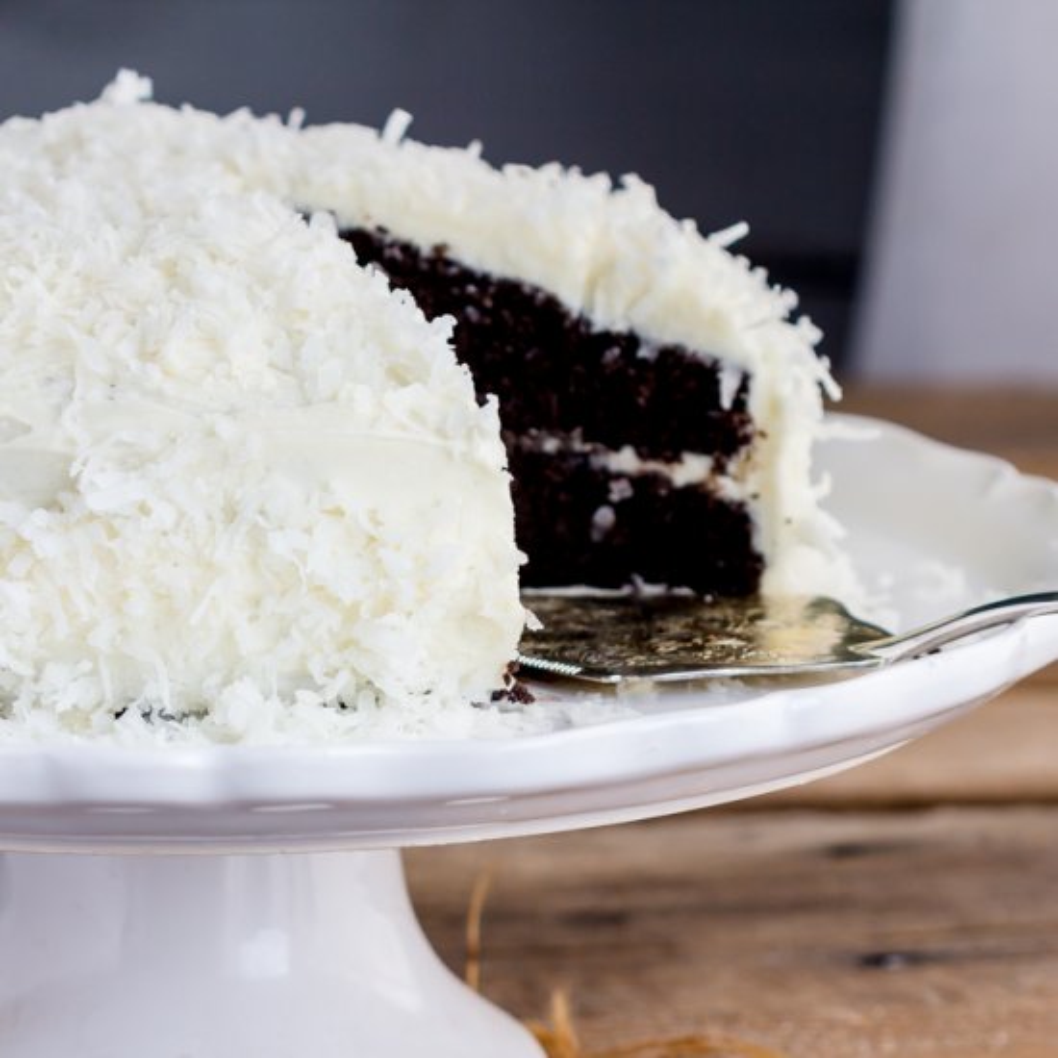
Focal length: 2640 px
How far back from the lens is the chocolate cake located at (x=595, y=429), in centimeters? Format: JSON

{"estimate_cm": 57}

